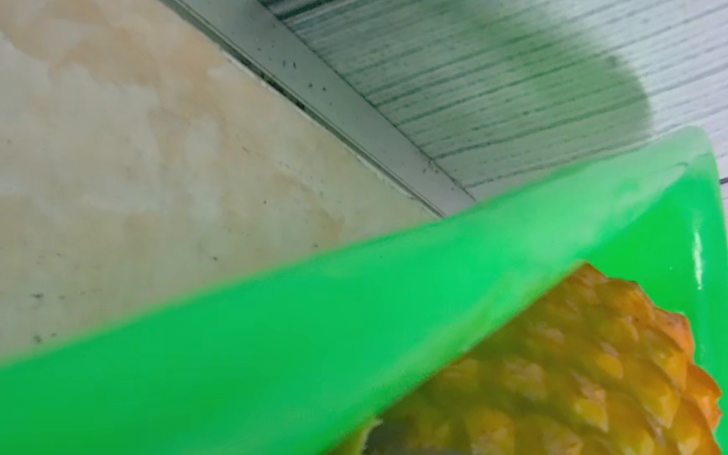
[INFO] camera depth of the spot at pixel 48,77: 3.9 inches
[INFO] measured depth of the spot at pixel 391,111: 9.1 inches
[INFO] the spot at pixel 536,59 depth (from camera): 8.2 inches
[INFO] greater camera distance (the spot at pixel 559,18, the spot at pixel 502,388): the spot at pixel 559,18
